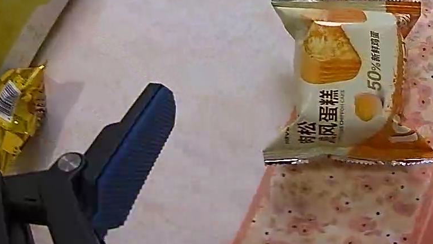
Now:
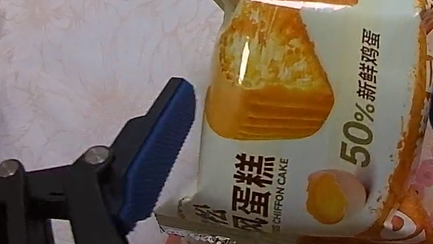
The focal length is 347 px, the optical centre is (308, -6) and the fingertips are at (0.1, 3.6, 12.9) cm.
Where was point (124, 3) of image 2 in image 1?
[218, 39]
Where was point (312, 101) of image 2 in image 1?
[352, 63]
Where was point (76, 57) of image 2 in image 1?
[186, 76]
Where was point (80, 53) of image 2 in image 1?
[189, 73]
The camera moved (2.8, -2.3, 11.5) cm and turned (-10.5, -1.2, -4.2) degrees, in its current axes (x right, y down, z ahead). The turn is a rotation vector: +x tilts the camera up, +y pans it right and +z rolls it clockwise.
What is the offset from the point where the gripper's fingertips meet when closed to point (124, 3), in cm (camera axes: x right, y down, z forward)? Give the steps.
In image 1: (218, 39)
Lens distortion: too large to triangulate
Estimated depth ≈ 16.7 cm
Right of the camera ≈ -9.9 cm
Down from the camera ≈ 0.5 cm
Offset = (right, down, depth) − fingertips = (-9.9, 0.5, 16.7) − (0.1, 3.6, 12.9) = (-10.0, -3.1, 3.8) cm
Is that point where the fingertips would close? no
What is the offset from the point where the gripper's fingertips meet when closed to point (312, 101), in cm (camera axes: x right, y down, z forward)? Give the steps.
In image 1: (352, 63)
Lens distortion: small
Without the rotation = (352, 63) rotated by (10.5, 1.2, 4.2) degrees = (356, 2)
Parallax in y = 2 − 101 = -99 px
Pixels from centre = 2 − (-6) = 8 px
Depth = (focal length × move down − pixels from centre × move ahead) / parallax = (347 × (-2.3) − 8 × 11.5) / (-99) = (-798.1 − 92) / (-99) = -890.1 / (-99) = 9.0 cm
Right of the camera = (x − centre x) × depth / focal length = (312 − 308) × 9.0 / 347 = 0.1 cm
Down from the camera = (y − centre y) × depth / focal length = (101 − (-6)) × 9.0 / 347 = 2.8 cm
Offset = (right, down, depth) − fingertips = (0.1, 2.8, 9.0) − (0.1, 3.6, 12.9) = (0.0, -0.8, -3.9) cm
Is that point where the fingertips would close? maybe
